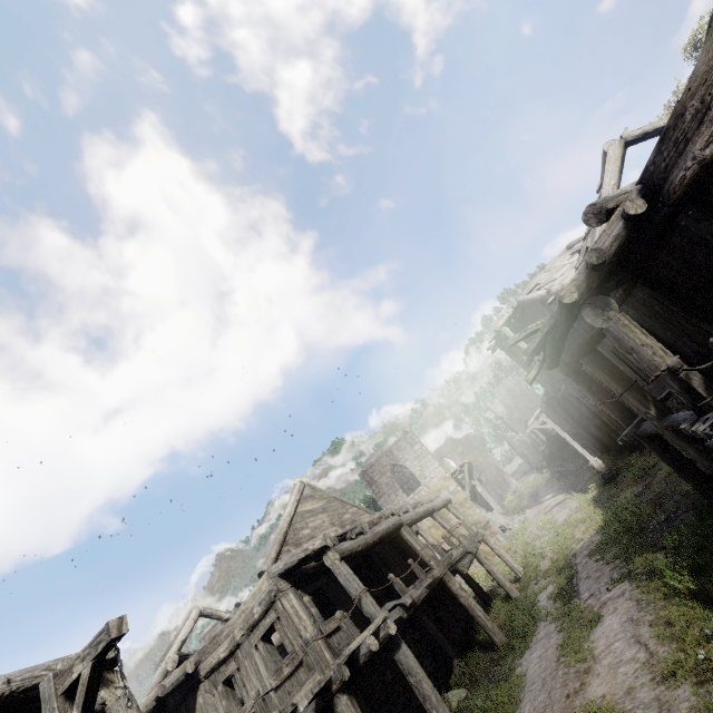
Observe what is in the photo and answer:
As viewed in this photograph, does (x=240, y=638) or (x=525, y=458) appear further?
(x=525, y=458)

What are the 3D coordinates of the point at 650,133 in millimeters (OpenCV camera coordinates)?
(9032, -6873, 10969)

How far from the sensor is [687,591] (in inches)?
242

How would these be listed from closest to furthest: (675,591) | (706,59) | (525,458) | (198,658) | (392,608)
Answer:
(706,59)
(675,591)
(392,608)
(198,658)
(525,458)

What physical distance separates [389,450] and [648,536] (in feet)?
73.6

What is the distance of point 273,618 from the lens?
34.8 ft

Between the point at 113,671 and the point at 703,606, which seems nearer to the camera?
the point at 703,606

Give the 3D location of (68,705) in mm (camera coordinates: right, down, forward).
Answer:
(-3408, 4133, 4219)

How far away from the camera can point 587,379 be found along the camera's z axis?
975 cm

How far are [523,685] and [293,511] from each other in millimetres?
9130

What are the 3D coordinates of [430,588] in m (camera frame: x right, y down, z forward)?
(2.33, 7.30, 11.21)

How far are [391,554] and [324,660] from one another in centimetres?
951

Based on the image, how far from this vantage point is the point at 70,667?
165 inches

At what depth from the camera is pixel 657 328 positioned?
9102mm

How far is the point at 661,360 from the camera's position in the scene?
18.1 feet

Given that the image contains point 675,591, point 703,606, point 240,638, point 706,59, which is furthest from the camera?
point 240,638

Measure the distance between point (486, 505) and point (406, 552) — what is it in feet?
119

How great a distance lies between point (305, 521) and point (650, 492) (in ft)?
42.8

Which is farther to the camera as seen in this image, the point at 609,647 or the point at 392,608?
the point at 392,608

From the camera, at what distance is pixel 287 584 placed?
11.0 m

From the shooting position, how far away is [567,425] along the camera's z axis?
30.7 meters

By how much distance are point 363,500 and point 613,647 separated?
112 ft

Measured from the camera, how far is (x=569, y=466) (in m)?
30.8
